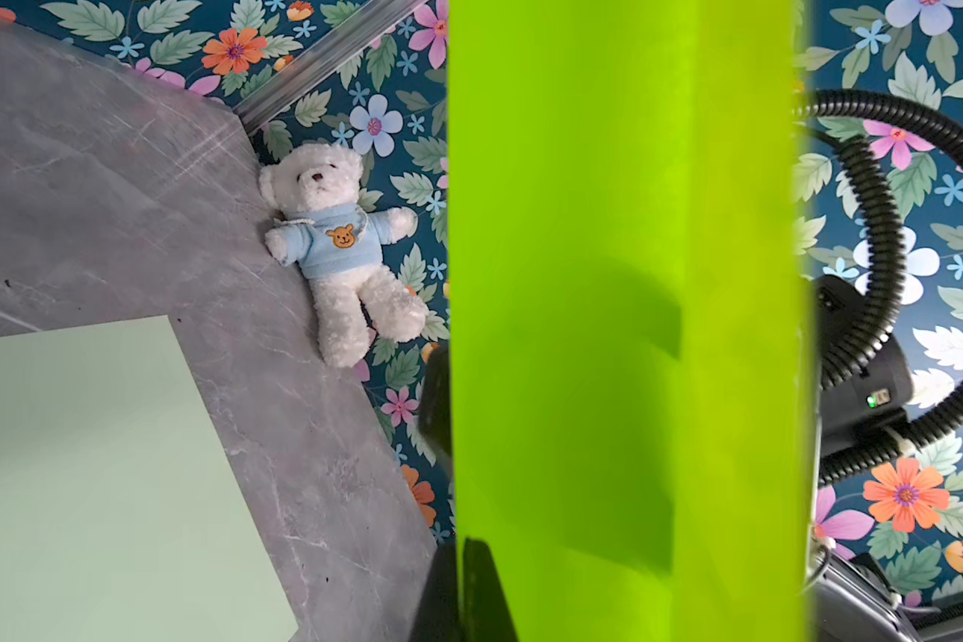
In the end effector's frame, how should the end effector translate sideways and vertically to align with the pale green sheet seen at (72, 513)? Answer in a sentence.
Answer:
You'd move 28cm left and 20cm down.
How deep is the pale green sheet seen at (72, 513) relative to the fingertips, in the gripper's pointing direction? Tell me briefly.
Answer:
Approximately 18cm.
